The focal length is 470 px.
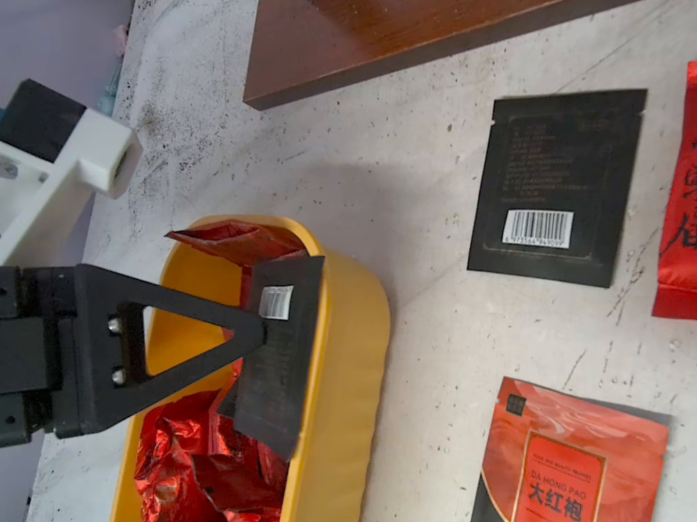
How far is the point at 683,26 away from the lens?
19.3 cm

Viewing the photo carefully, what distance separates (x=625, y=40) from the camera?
0.212 meters

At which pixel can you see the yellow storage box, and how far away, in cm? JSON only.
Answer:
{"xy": [346, 407], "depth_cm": 24.1}

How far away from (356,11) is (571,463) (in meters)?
0.298

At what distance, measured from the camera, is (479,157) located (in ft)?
0.852

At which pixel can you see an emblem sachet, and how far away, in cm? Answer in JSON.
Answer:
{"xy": [570, 487], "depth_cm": 18.0}

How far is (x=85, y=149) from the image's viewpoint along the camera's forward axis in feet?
0.839

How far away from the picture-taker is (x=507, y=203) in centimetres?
23.7

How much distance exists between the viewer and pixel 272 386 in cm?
24.5

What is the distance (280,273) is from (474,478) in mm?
138

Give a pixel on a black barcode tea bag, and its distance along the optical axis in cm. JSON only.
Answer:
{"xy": [280, 347], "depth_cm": 24.5}

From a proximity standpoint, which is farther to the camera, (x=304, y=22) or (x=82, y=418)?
(x=304, y=22)

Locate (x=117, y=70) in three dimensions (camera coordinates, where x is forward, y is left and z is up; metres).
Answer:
(0.758, 0.299, 0.237)

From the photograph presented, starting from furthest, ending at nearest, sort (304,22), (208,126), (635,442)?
1. (208,126)
2. (304,22)
3. (635,442)

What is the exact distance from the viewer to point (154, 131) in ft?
1.891

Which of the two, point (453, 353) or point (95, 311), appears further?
point (453, 353)

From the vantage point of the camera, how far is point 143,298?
0.232 metres

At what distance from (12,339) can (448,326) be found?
0.602ft

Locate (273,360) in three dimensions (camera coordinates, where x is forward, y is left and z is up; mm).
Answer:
(247, 34, -47)

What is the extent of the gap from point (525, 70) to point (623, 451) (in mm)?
188
